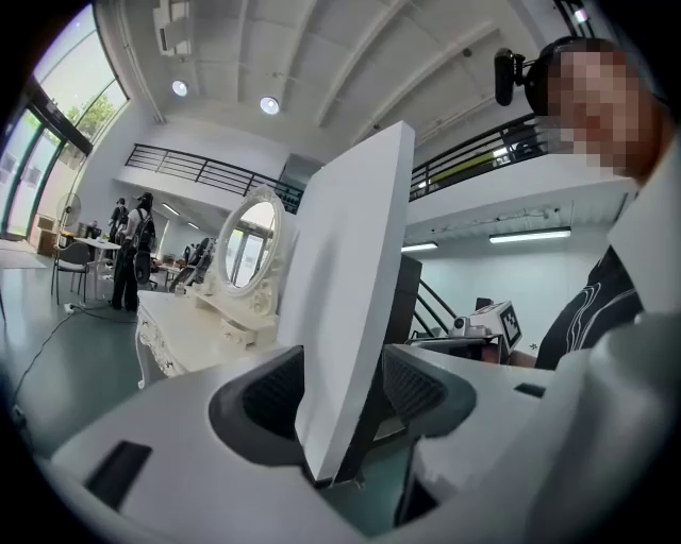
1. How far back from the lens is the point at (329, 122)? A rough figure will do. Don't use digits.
Four hundred twenty-three centimetres.
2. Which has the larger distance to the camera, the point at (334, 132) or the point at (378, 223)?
The point at (334, 132).
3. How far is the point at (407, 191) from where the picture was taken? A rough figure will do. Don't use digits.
Sixty-four centimetres.
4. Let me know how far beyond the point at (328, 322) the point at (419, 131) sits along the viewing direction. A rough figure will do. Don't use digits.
Two hundred fifty-nine centimetres.
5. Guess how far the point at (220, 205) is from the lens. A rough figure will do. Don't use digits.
Three hundred sixty-one centimetres.
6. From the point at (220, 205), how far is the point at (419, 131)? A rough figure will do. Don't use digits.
Five hundred eighty-eight centimetres.
